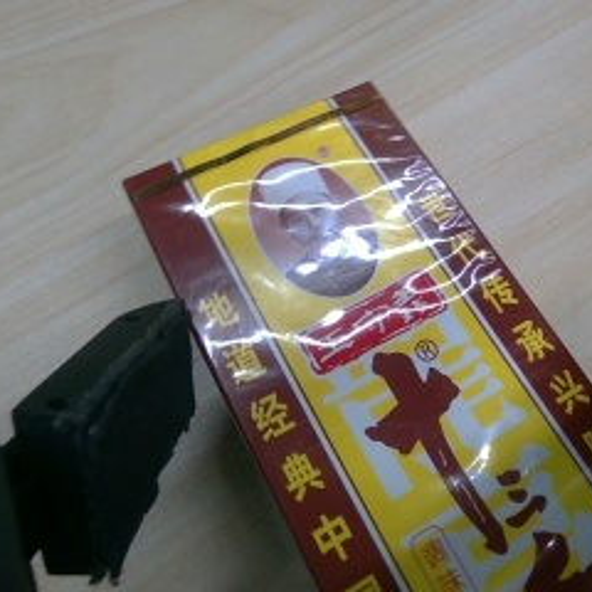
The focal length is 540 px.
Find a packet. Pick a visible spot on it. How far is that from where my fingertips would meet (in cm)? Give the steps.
Where the fingertips would meet: at (400, 331), depth ≈ 11.4 cm
Packet: at (457, 474), depth ≈ 9.0 cm
Ahead = object depth − fingertip depth = 9.0 − 11.4 = -2.4 cm
Right of the fingertips ≈ 0.8 cm
Down from the fingertips ≈ 2.3 cm
Total distance = √(ahead² + right² + down²) = √((-2.4)² + 0.8² + 2.3²) = 3.4 cm
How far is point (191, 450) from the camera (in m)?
0.113
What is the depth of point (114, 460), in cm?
6.6
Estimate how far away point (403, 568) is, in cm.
8.4
